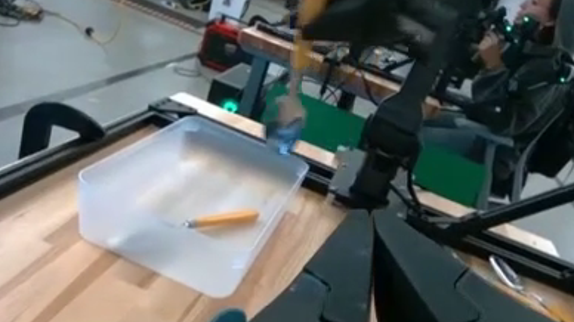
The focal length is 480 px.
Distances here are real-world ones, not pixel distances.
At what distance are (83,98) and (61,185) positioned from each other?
2.529 metres

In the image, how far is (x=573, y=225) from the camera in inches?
127.54

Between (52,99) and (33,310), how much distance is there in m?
2.630

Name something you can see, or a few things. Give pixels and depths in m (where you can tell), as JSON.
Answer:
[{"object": "person", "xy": [546, 73]}, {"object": "orange-handled spoon", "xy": [295, 67], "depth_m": 0.433}]

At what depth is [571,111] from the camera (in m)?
1.719

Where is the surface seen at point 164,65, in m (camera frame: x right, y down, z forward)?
(-0.946, -0.750, 3.830)

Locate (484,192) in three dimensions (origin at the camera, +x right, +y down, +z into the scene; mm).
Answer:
(690, 111, 1618)

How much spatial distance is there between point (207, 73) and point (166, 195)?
3464 millimetres

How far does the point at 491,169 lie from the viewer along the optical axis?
1713 millimetres

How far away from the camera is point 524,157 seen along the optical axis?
1706 mm

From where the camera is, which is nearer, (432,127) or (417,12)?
(417,12)

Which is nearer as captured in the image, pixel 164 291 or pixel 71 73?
pixel 164 291

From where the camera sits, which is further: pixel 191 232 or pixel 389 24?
pixel 191 232

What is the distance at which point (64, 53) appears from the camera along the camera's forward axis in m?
3.414

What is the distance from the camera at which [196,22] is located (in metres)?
5.117

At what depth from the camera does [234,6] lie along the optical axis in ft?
15.084

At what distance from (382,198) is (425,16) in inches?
14.73

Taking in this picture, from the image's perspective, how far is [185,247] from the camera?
47.2 centimetres
